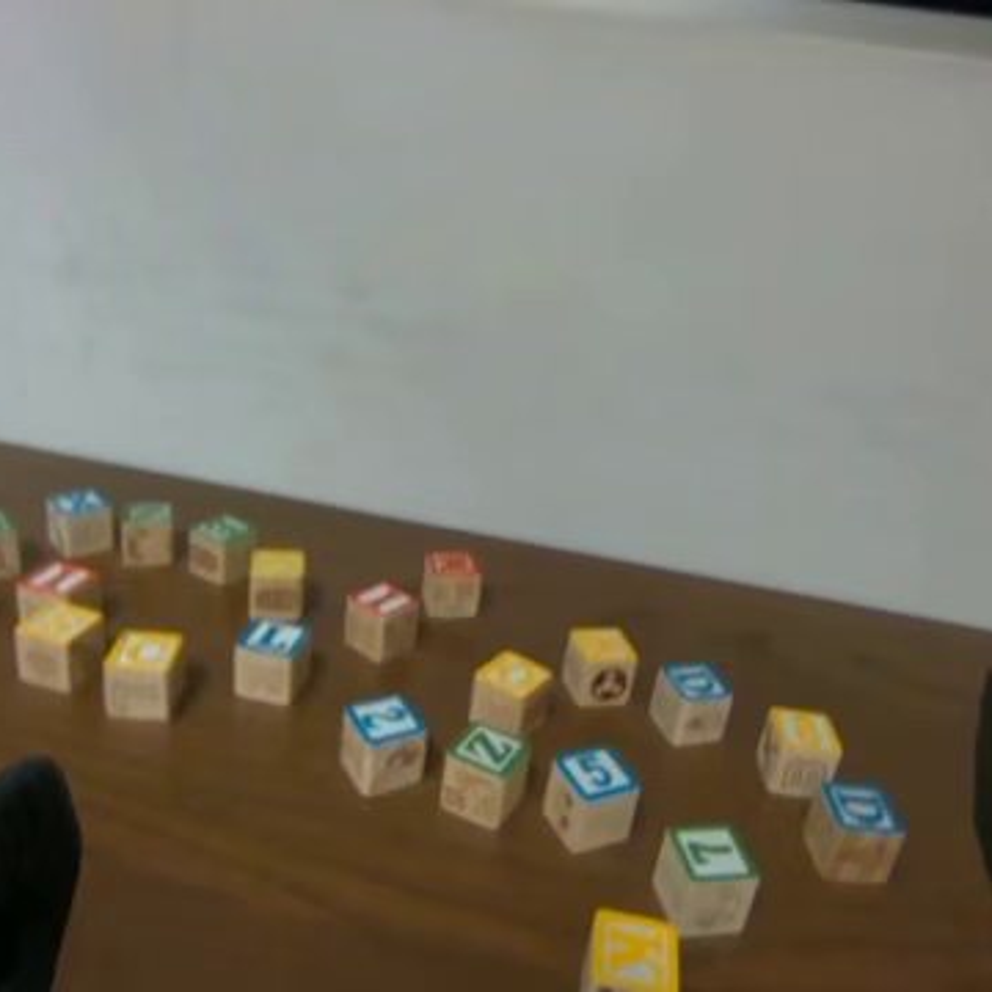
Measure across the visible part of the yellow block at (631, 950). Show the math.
Physical size ≈ 3.1 cm
Edge pixels: (591, 950), (676, 950)
Apparent size = 676 − 591 = 85 px
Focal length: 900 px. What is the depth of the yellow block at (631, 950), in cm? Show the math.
Depth = focal length × physical size / apparent size = 900 × 3.1 / 85 = 32.8 cm
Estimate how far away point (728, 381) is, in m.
0.597
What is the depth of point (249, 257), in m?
0.616
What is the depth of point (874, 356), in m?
0.577
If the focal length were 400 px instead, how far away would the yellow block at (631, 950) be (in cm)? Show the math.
Depth = focal length × physical size / apparent size = 400 × 3.1 / 85 = 14.6 cm
